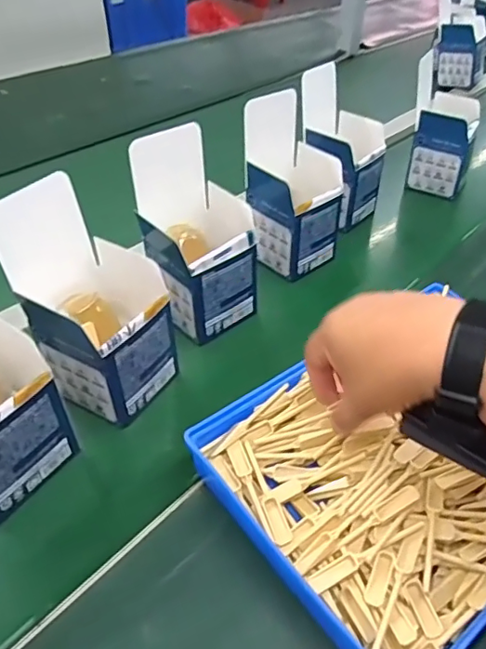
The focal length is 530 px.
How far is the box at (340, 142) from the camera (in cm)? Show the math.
Opposite edges: (316, 66), (373, 212)
True size ≈ 20.7 cm
Size in the image = √((373 - 316)² + (212 - 66)²) = 157 px
Distance from the camera = focal length · true size / size in the image = 530 · 20.7 / 157 = 69.9 cm
